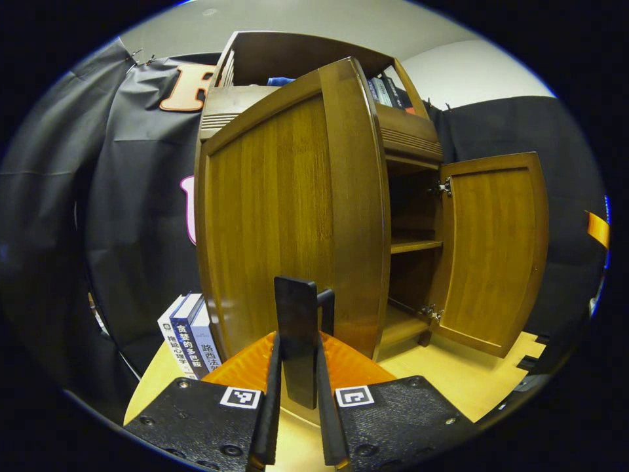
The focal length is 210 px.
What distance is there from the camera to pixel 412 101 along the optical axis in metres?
0.45

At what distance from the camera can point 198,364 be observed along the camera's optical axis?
0.30 meters

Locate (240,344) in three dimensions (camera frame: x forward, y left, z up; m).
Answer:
(0.250, 0.104, -0.177)

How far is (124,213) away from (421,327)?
2.976 ft

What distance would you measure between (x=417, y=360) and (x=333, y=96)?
64.6cm

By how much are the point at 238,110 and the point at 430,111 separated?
106.1 centimetres

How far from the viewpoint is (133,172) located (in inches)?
16.06

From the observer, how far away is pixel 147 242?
0.48m

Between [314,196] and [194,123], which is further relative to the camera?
[194,123]

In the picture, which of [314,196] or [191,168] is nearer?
[314,196]

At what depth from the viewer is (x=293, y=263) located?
16.2 cm

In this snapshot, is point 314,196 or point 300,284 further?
point 314,196

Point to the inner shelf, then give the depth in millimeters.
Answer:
[415, 245], 411 millimeters

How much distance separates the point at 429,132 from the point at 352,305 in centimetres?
52.2

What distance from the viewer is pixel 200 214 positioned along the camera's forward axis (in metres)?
0.28

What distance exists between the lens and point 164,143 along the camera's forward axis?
1.601 feet

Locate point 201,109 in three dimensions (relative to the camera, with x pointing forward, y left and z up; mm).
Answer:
(570, 413, 550)

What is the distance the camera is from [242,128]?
197mm
